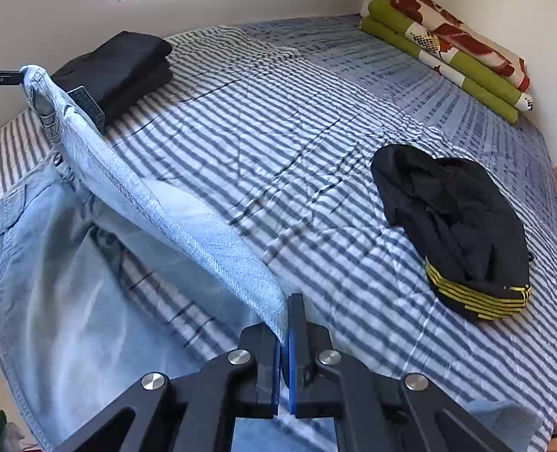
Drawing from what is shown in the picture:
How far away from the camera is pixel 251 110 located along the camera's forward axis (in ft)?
1.532

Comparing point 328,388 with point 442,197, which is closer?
point 328,388

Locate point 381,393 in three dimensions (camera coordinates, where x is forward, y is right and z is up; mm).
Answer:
(64, 29, -47)

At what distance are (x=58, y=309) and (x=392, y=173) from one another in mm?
472

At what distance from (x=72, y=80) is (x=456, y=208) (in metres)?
0.675

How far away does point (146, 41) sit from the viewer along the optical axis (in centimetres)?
40.7

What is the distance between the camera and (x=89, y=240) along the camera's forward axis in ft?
0.879

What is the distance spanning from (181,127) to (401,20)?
1.006m

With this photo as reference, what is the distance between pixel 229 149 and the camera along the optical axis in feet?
1.297

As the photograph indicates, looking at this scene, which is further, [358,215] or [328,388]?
[358,215]

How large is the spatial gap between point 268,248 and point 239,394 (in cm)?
24.4

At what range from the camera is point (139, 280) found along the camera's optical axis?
0.870 ft

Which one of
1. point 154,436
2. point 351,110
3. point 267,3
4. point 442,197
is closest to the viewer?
point 154,436

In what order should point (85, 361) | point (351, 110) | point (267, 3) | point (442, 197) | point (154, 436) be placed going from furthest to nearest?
point (267, 3)
point (351, 110)
point (442, 197)
point (85, 361)
point (154, 436)

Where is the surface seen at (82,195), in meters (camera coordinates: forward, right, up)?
(0.294, -0.253, 0.041)

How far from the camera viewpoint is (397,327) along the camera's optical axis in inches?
10.96

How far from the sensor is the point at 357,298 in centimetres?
29.2

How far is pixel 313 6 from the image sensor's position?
3.305 ft

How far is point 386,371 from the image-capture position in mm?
249

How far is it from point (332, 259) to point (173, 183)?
0.223 metres

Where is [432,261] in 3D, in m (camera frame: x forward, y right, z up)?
(0.296, 0.183, -0.042)

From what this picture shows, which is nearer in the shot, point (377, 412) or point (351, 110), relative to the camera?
point (377, 412)

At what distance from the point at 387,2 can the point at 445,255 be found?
1.111m
